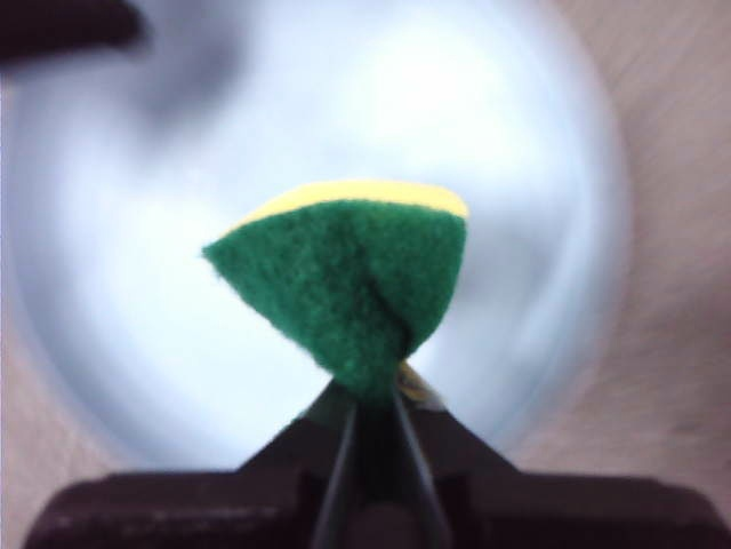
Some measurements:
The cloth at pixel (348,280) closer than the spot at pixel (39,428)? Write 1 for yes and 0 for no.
1
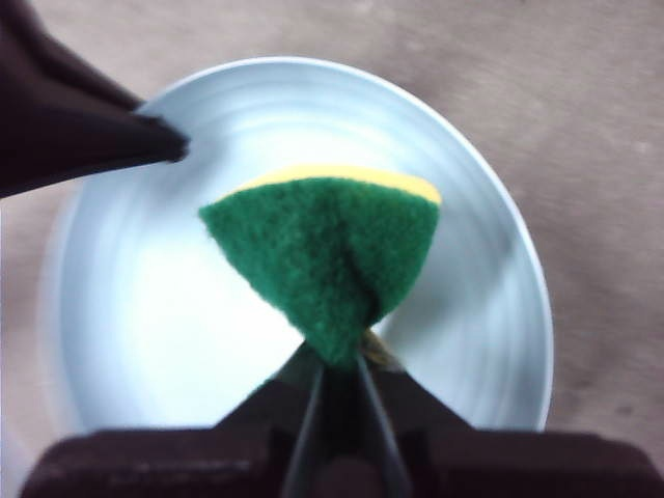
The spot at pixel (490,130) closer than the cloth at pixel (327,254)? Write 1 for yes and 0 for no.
0
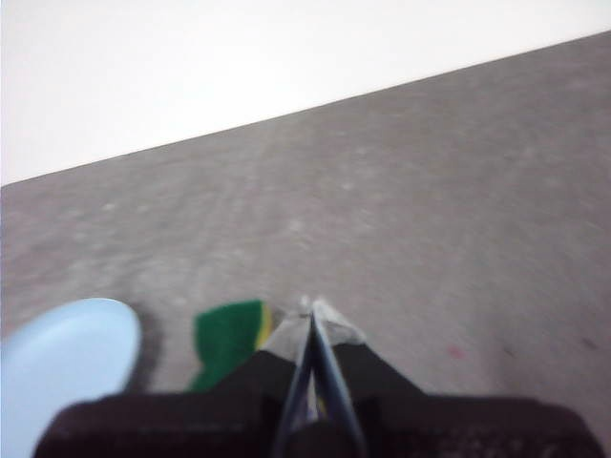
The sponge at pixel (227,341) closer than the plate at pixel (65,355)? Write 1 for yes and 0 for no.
1
